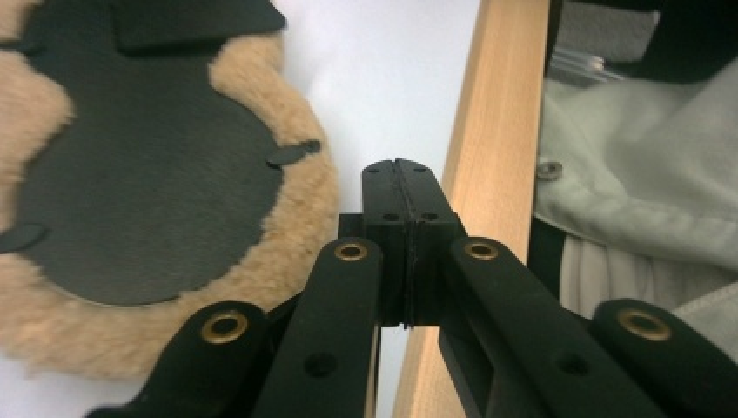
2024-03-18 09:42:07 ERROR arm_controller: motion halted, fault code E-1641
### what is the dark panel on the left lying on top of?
a fluffy tan piece

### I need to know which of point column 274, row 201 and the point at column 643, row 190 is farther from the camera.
The point at column 643, row 190.

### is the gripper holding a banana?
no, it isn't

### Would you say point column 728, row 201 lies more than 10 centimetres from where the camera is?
Yes.

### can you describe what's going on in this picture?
a black gripper with its jaws closed points out over a white surface with a wooden edge. on the left there's a fluffy tan item with a smooth dark panel on it, and past the wood on the right there's some pale fabric with a metal snap or button.

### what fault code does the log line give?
E-1641

